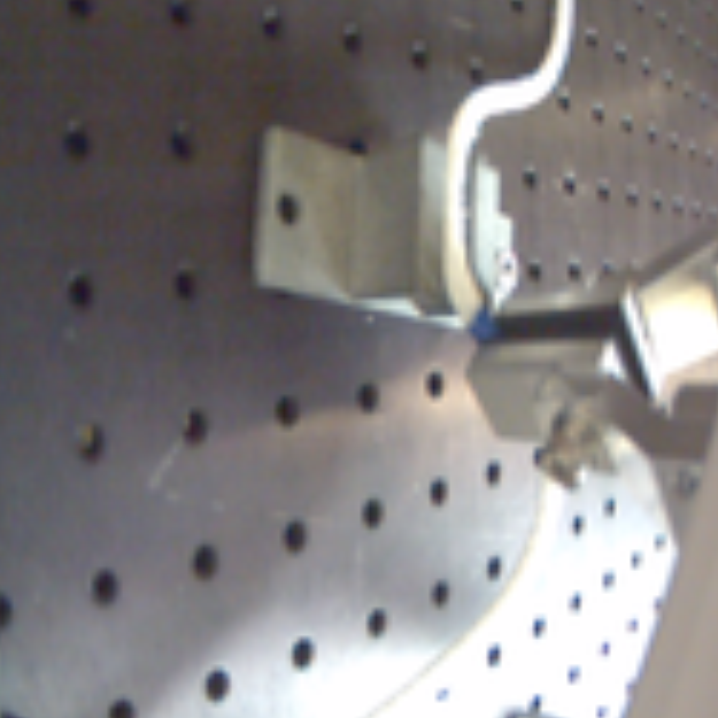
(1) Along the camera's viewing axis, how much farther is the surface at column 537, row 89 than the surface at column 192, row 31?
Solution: 6.2 cm
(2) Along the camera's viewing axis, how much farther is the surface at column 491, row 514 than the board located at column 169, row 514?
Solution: 6.0 cm
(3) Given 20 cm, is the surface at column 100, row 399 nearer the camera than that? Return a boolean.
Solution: true
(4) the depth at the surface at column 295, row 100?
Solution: 14.7 cm
